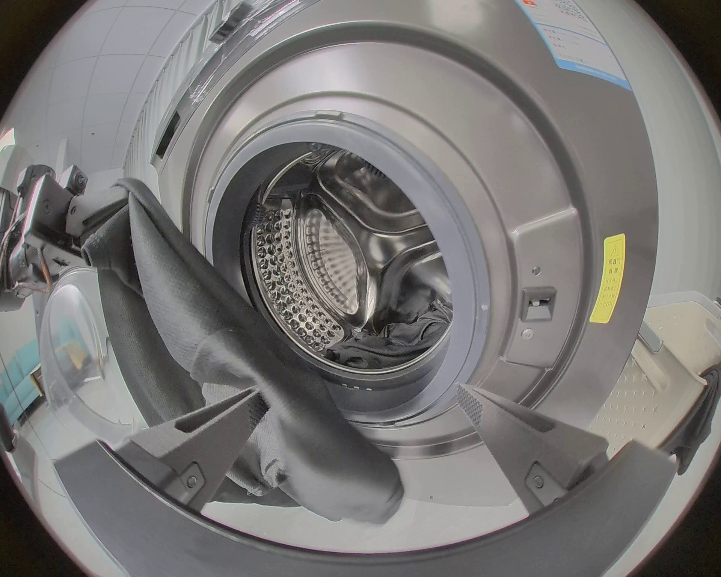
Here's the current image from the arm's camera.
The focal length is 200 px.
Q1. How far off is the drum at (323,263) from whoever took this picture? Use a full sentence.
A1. The drum at (323,263) appears at a camera distance of 50.7 centimeters.

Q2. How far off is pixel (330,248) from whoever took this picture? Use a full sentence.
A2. Pixel (330,248) appears at a camera distance of 48.2 centimeters.

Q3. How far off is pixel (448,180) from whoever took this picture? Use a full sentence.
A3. Pixel (448,180) appears at a camera distance of 9.2 centimeters.

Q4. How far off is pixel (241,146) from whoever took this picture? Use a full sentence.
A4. Pixel (241,146) appears at a camera distance of 13.4 centimeters.

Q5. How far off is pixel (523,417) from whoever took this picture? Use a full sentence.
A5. Pixel (523,417) appears at a camera distance of 5.3 centimeters.

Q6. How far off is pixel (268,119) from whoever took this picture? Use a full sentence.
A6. Pixel (268,119) appears at a camera distance of 12.1 centimeters.

